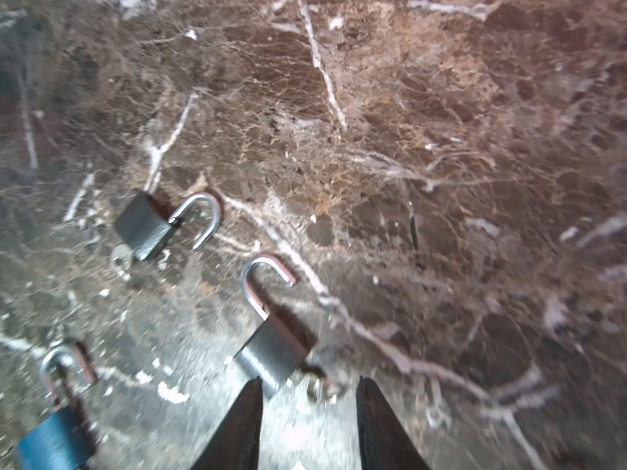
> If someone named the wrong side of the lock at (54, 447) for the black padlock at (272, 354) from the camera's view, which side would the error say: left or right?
left
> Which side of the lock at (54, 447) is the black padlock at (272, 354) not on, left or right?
left
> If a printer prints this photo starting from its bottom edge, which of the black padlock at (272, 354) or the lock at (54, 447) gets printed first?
the lock
